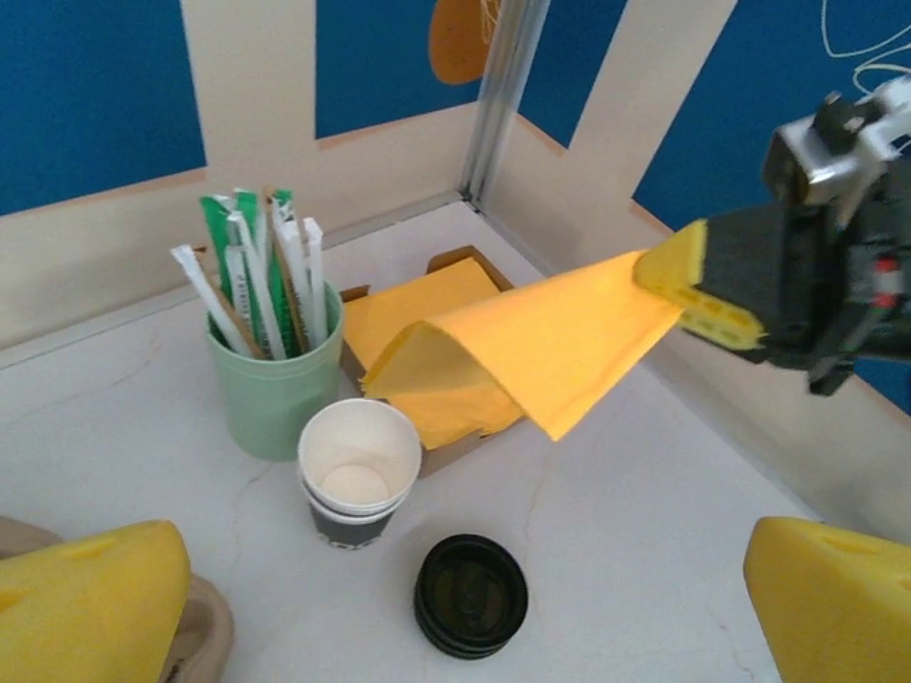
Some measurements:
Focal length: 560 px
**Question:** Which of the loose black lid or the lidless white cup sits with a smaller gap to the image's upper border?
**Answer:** the lidless white cup

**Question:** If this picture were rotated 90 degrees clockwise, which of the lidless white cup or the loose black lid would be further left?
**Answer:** the loose black lid

